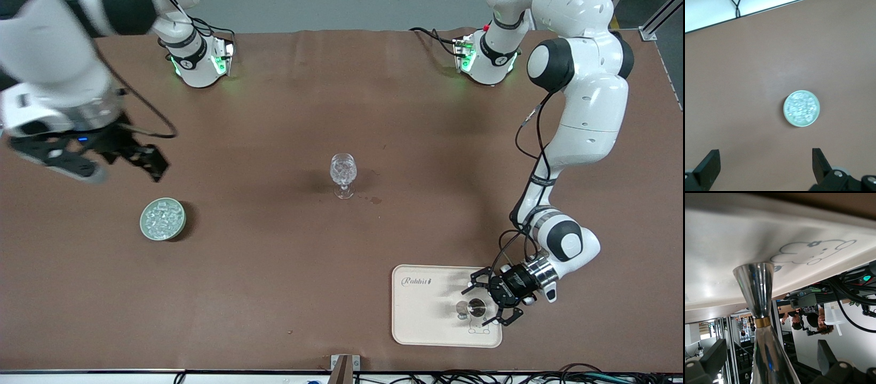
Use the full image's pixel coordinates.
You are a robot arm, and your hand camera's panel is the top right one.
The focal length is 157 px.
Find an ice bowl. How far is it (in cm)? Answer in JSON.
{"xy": [802, 108], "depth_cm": 59.6}
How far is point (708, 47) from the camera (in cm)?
60.0
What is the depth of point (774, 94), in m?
0.619
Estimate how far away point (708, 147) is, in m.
0.589
